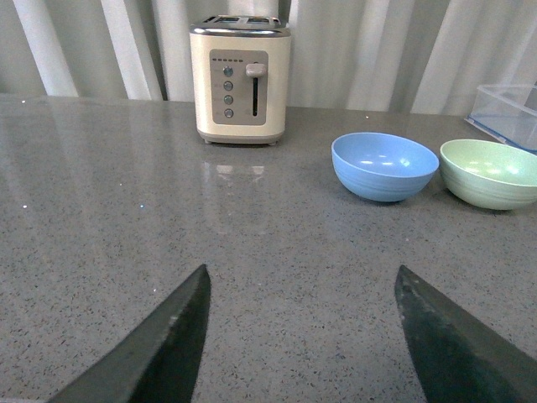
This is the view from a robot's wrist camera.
Needed: the hand-frame displacement taking the fingertips to the cream toaster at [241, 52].
(a) 46 millimetres to the right / 22 millimetres down / 441 millimetres forward (b) 46 millimetres to the left / 22 millimetres down / 441 millimetres forward (c) 46 millimetres to the left / 22 millimetres up / 441 millimetres forward (d) 46 millimetres to the right / 22 millimetres up / 441 millimetres forward
-> c
how much left or right till im lined up with the blue bowl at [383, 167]
(a) 157 millimetres to the right (b) 157 millimetres to the left
-> a
Moving forward 800 millimetres along where it's aimed, does the hand stay short of the blue bowl?
(a) Yes (b) No
-> b
